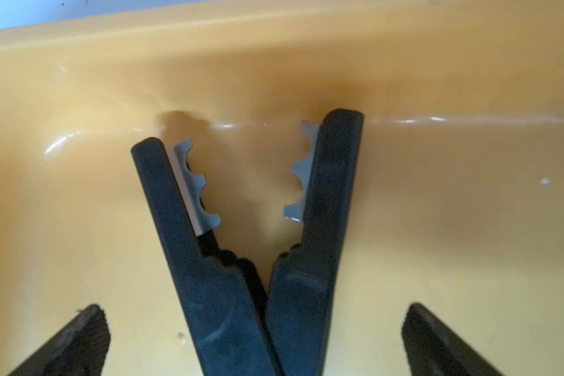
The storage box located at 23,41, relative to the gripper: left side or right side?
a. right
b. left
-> b. left
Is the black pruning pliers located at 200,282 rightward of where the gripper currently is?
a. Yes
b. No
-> b. No
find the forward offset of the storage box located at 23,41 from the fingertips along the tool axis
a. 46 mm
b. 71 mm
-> a. 46 mm
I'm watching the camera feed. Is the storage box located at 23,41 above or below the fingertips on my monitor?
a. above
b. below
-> a. above
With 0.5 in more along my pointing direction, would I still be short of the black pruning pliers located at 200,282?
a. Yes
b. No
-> a. Yes
